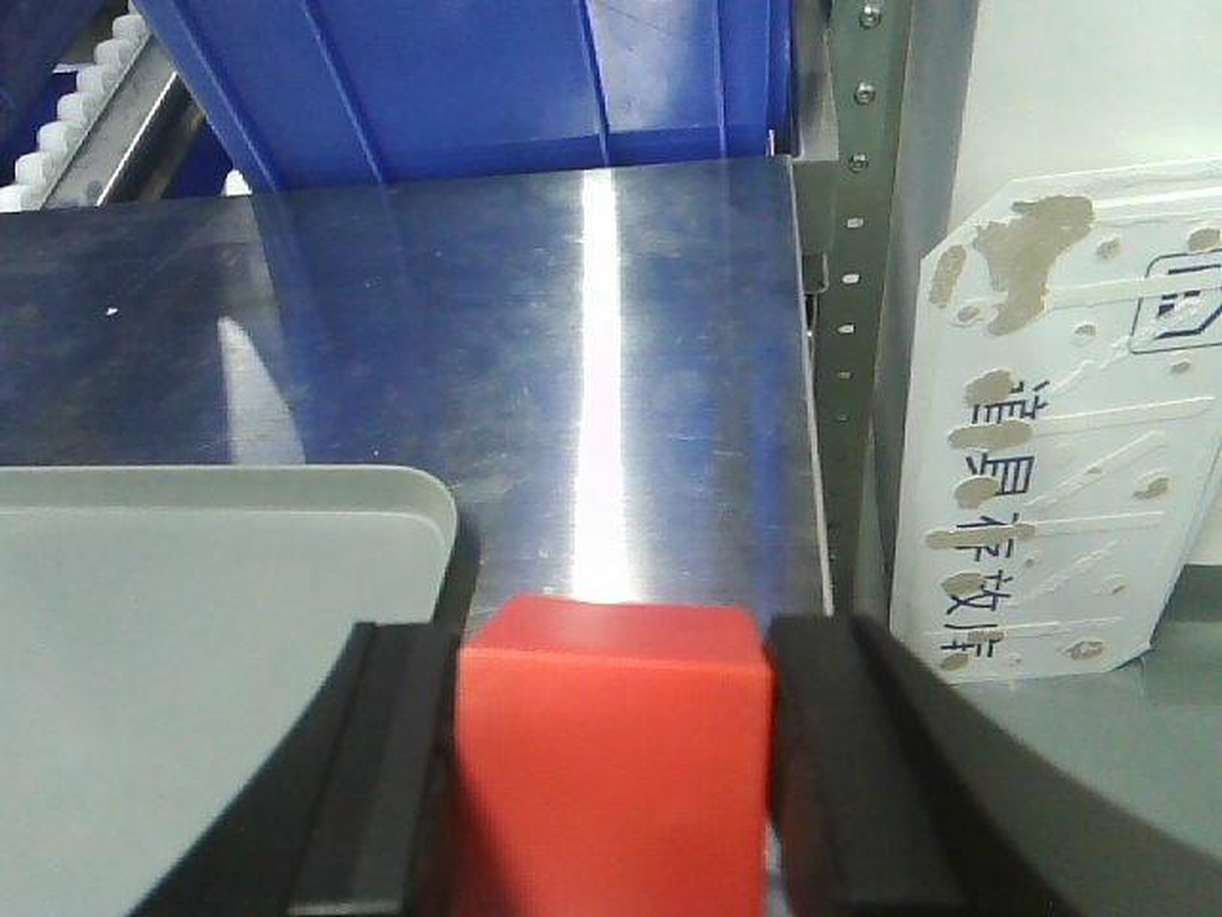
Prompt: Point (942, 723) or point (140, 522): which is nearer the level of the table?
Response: point (140, 522)

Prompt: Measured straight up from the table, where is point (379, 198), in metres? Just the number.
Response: 0.00

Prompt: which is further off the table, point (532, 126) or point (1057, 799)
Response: point (1057, 799)

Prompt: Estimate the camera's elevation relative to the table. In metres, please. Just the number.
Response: 0.26

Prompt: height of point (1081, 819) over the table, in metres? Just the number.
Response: 0.19

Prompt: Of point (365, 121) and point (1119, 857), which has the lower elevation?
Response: point (365, 121)

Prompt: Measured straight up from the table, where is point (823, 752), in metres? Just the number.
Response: 0.18

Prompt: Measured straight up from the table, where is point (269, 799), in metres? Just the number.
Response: 0.19

